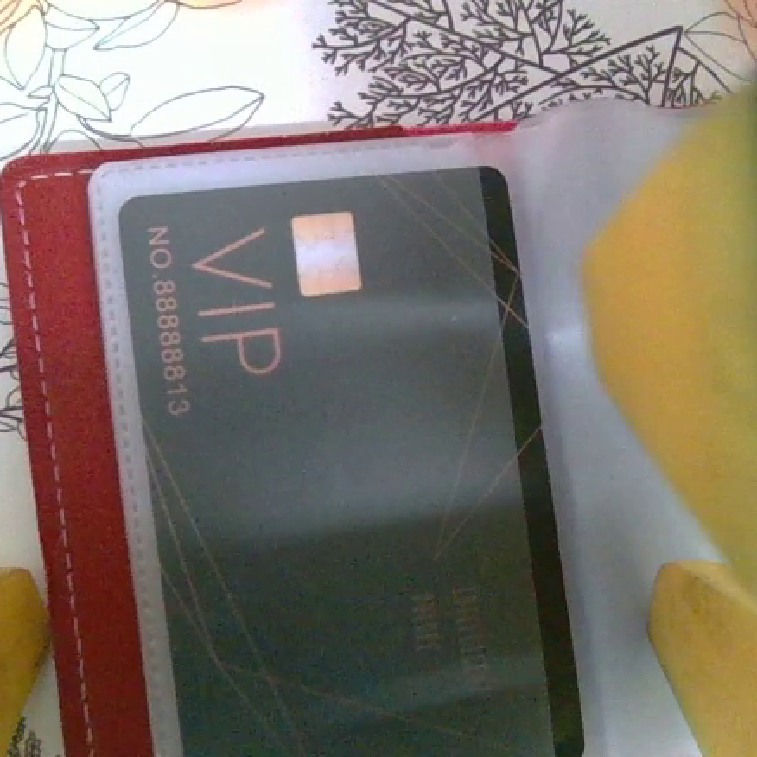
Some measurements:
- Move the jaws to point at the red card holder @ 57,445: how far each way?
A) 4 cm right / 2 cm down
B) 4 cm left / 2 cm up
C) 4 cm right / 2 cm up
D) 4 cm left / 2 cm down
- B)
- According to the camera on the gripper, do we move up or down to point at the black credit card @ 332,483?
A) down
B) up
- B)
